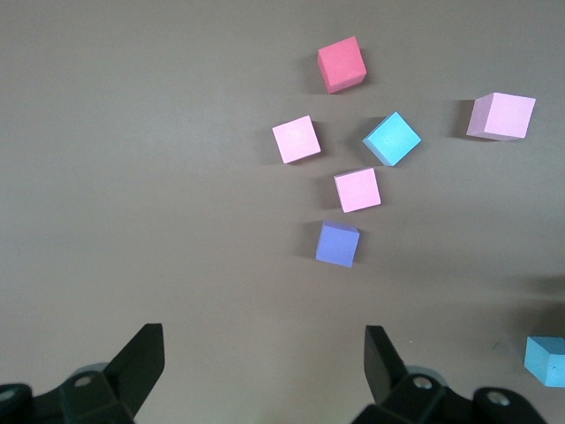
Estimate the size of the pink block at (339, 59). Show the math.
True span ≈ 6.6 cm
Endpoints: (334, 43), (349, 85)
Span in pixels = sqrt((349 - 334)^2 + (85 - 43)^2) = 45 px
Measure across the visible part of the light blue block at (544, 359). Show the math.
True span ≈ 8.1 cm
Endpoints: (544, 336), (544, 384)
Span in pixels = 384 - 336 = 48 px
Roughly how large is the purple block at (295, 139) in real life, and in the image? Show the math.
True span ≈ 6.1 cm
Endpoints: (278, 145), (314, 133)
Span in pixels = sqrt((314 - 278)^2 + (145 - 133)^2) = 38 px
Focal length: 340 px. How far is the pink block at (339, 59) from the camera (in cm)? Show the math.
Distance from the camera = focal length * true span / span in pixels = 340 * 6.6 / 45 = 49.9 cm
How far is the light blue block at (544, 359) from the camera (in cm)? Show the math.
Distance from the camera = focal length * true span / span in pixels = 340 * 8.1 / 48 = 57.4 cm
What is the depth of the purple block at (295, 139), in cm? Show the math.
Distance from the camera = focal length * true span / span in pixels = 340 * 6.1 / 38 = 54.6 cm
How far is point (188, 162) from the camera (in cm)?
63.2
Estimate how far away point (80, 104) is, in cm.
63.2
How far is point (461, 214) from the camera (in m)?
0.61
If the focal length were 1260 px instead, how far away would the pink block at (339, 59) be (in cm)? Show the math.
Distance from the camera = focal length * true span / span in pixels = 1260 * 6.6 / 45 = 184.8 cm
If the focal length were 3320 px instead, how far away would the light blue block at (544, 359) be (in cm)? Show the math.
Distance from the camera = focal length * true span / span in pixels = 3320 * 8.1 / 48 = 560.2 cm
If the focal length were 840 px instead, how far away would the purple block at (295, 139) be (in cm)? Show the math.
Distance from the camera = focal length * true span / span in pixels = 840 * 6.1 / 38 = 134.8 cm
